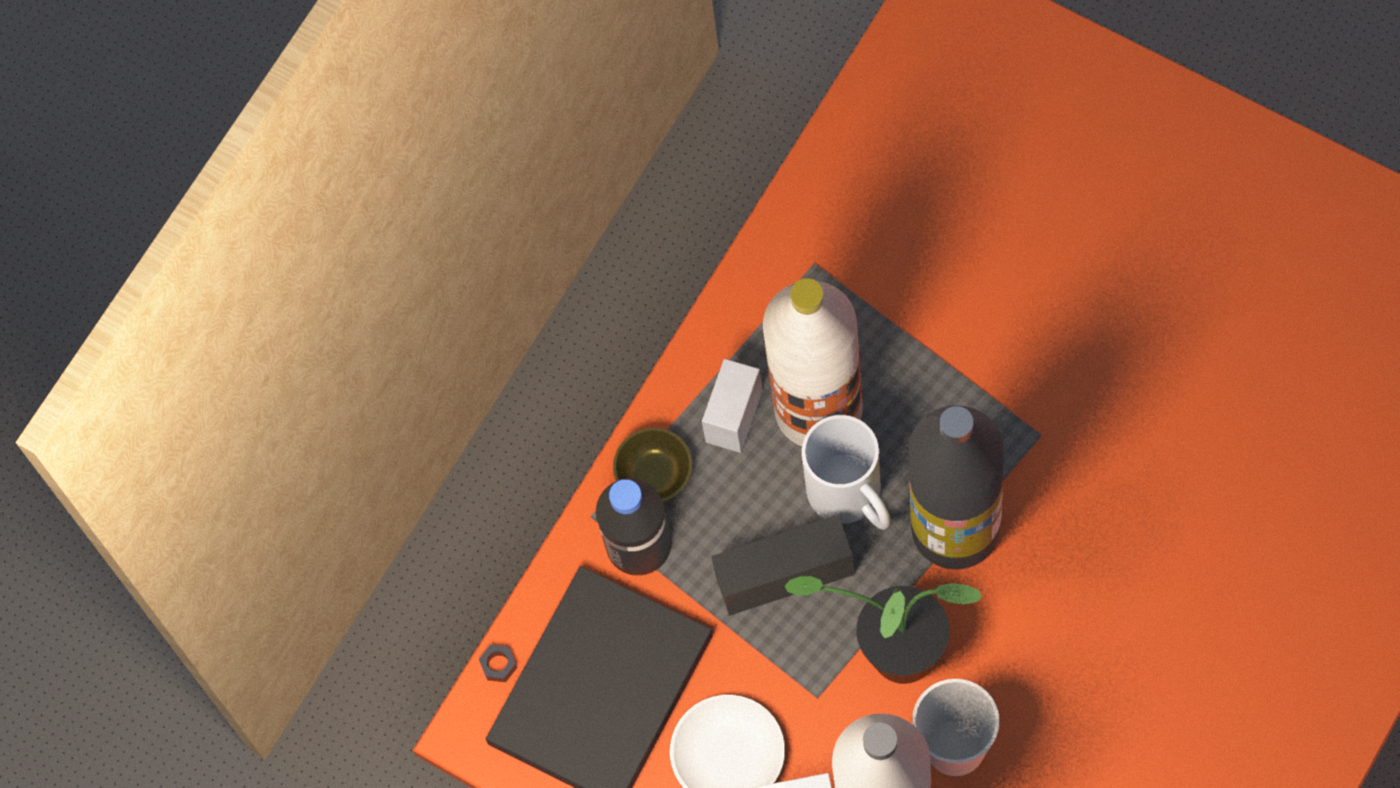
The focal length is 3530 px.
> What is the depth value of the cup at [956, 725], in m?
3.40
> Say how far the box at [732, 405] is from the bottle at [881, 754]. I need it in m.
0.50
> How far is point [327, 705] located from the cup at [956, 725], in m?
0.97
